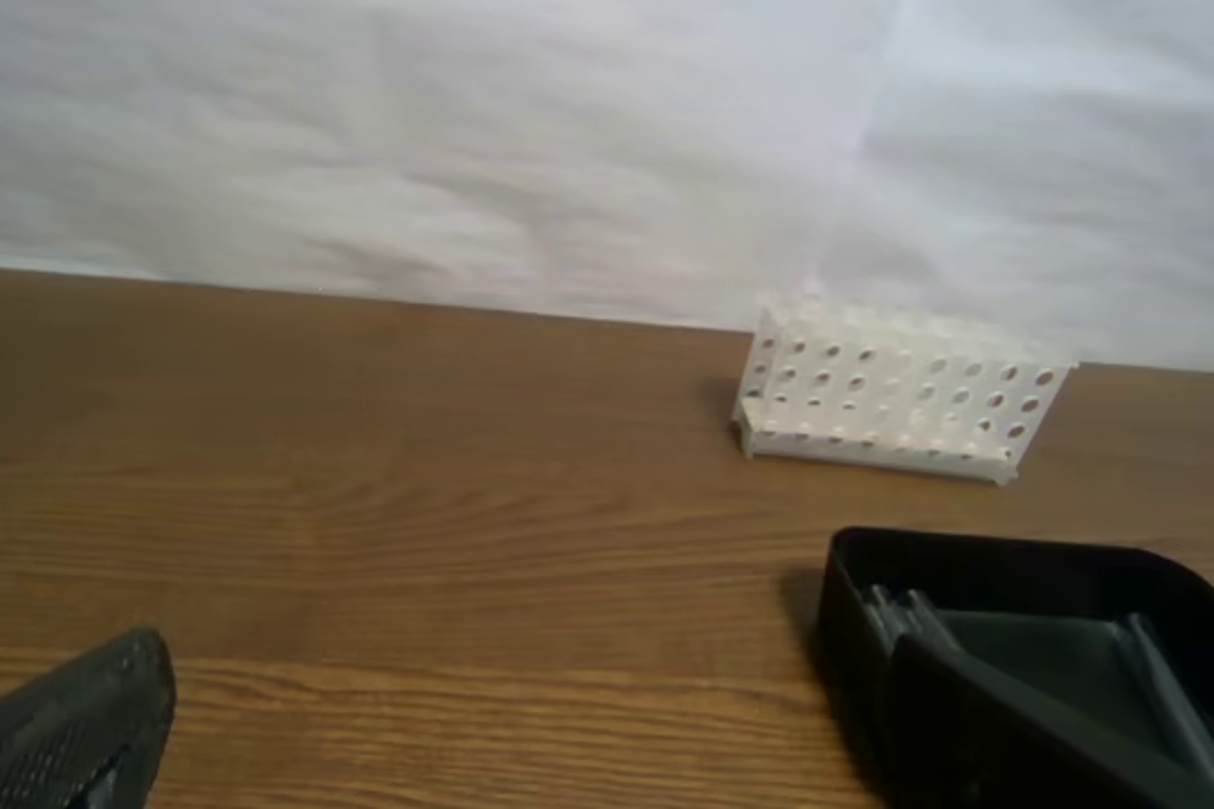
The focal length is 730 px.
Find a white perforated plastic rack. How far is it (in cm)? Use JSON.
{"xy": [880, 389], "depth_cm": 47.1}
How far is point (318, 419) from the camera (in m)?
0.459
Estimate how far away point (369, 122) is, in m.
0.562
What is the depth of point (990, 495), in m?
0.465
